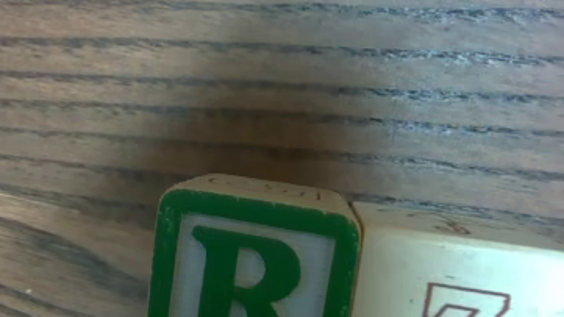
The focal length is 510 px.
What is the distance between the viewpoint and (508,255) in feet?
0.236

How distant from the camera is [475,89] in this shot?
0.101 metres

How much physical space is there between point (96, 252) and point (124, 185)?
1.6cm

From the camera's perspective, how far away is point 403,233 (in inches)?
2.88

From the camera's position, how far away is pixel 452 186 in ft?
0.333

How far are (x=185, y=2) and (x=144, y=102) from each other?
0.071ft

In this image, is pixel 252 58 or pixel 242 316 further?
pixel 252 58

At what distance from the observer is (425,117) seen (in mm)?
102

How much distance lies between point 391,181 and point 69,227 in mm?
68

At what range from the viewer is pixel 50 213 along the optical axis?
0.348 feet

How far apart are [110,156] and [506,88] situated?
79mm

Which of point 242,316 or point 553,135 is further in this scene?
point 553,135

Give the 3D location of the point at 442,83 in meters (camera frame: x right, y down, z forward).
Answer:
(0.030, -0.014, 0.101)

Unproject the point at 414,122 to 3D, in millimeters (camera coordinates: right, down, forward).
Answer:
(25, -7, 102)

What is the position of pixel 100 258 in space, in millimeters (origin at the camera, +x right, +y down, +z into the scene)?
(-39, 22, 106)

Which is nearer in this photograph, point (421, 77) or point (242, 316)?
point (242, 316)

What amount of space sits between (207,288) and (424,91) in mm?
57

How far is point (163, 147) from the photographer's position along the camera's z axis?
0.104 metres

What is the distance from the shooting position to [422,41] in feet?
0.332

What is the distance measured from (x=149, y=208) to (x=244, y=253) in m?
0.039

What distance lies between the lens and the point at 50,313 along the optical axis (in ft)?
0.350
